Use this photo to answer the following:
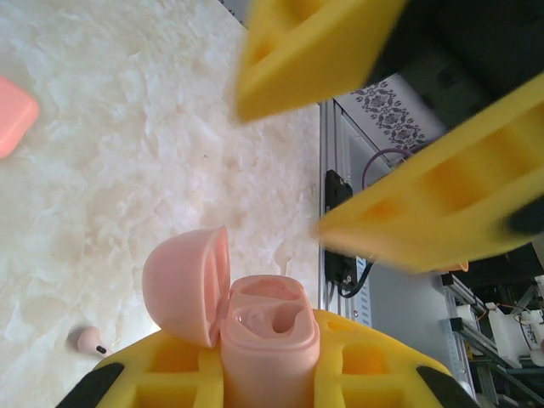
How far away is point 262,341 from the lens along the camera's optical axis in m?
0.06

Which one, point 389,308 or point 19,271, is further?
point 389,308

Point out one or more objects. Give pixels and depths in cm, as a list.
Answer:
- pale pink charging case (269,338): 6.5 cm

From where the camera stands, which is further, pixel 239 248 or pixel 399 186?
pixel 239 248

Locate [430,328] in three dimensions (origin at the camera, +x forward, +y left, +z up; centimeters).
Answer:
(67.8, -33.6, -24.9)

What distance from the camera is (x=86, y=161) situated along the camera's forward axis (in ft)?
0.88

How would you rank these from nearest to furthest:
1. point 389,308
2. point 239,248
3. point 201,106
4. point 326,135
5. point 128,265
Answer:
point 128,265 → point 239,248 → point 201,106 → point 389,308 → point 326,135

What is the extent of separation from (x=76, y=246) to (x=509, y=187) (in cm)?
25.7

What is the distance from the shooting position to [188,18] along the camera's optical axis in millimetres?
430

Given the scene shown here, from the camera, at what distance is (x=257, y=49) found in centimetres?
8.4

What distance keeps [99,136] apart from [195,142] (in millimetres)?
105

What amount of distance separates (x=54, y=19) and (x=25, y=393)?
0.29m

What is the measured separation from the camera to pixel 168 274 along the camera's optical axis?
64mm

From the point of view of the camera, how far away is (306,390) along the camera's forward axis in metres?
0.06

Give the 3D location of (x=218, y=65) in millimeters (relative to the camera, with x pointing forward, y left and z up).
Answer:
(444, 64, 189)

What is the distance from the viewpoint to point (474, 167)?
0.219 feet

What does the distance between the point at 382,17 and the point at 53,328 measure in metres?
0.25

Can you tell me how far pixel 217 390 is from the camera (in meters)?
0.06
